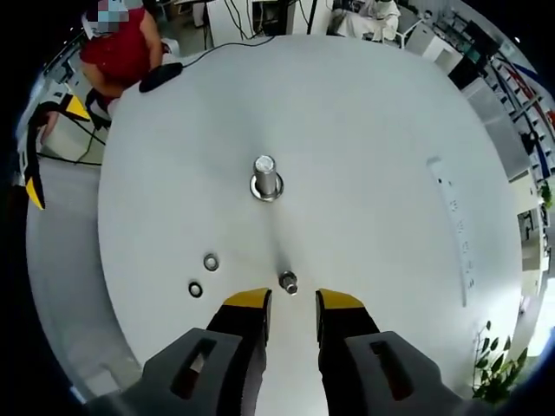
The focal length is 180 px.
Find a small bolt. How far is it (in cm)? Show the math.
Position in the image: (287, 282)
Edge pixels: (281, 274), (297, 290)
Size in pixels = √((297 − 281)² + (290 − 274)²) = 23 px
Physical size ≈ 2.4 cm
Depth = focal length × physical size ÷ size in pixels = 180 × 2.4 ÷ 23 = 18.8 cm
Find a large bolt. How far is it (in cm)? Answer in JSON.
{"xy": [265, 178], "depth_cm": 15.9}
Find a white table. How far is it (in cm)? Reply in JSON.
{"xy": [365, 130], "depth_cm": 24.6}
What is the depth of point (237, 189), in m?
0.21
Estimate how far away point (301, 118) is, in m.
0.24
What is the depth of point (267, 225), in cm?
20.6
